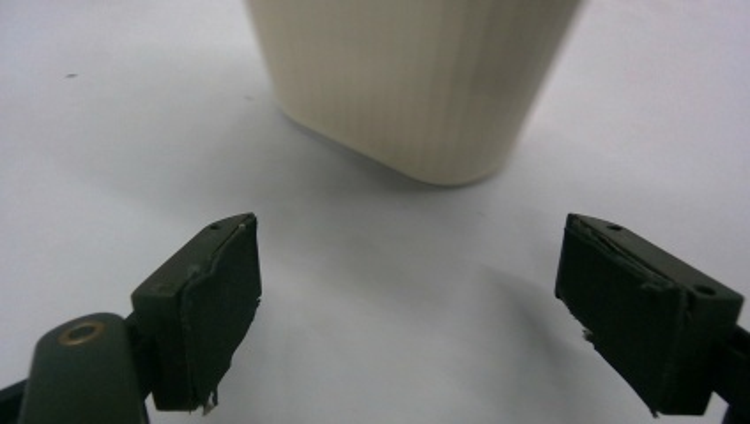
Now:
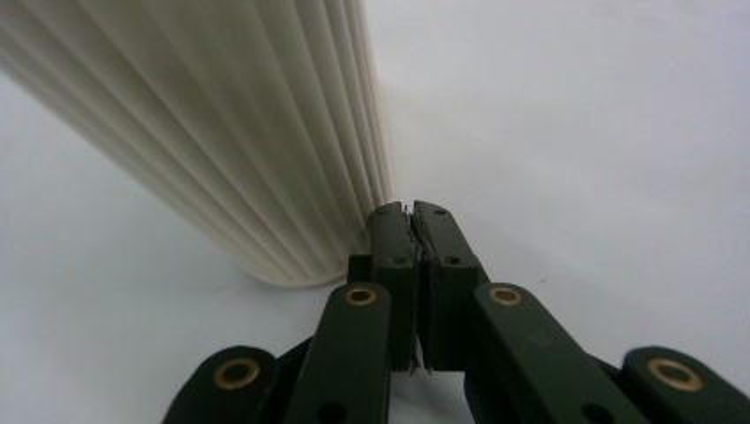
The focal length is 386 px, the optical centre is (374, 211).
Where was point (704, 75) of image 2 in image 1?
[599, 59]
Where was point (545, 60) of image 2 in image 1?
hidden
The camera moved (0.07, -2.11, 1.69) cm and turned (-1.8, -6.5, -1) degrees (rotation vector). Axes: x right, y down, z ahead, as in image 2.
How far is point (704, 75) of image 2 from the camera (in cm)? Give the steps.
Match in image 1: (599, 59)
Lens distortion: small
Without the rotation = (599, 59) rotated by (1.8, 6.5, 1) degrees = (669, 37)
Shift in y = 37 - 75 = -38 px
Pixels from centre = 37 - 211 = -174 px
Depth = (focal length * move down - pixels from centre * move ahead) / shift = (386 * (-2.11) - (-174) * 1.69) / (-38) = (-814.46 - (-294.06)) / (-38) = -520.4 / (-38) = 13.7 cm
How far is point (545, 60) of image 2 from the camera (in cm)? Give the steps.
Match in image 1: hidden, so can't triangulate
Depth by eye ~ 14.5 cm
